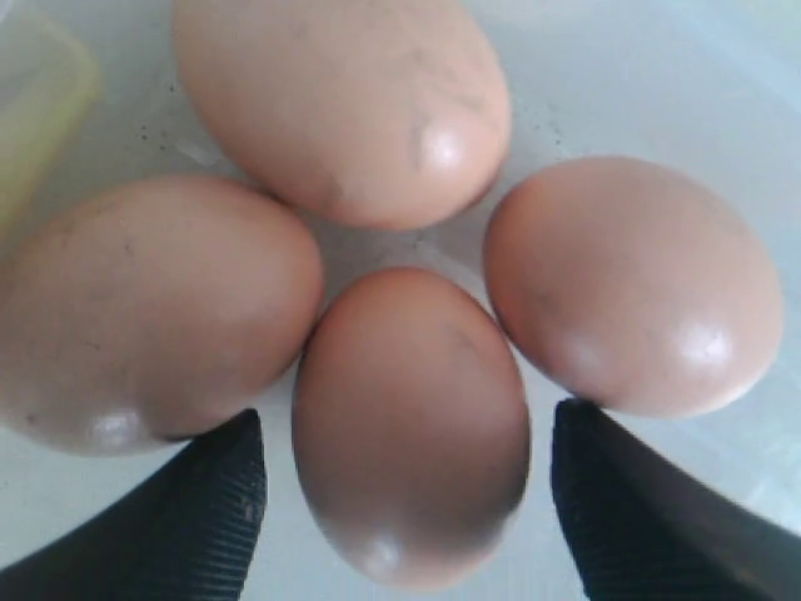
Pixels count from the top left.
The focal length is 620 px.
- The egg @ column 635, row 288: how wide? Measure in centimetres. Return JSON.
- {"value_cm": 5}
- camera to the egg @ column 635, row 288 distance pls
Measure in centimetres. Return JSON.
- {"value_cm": 10}
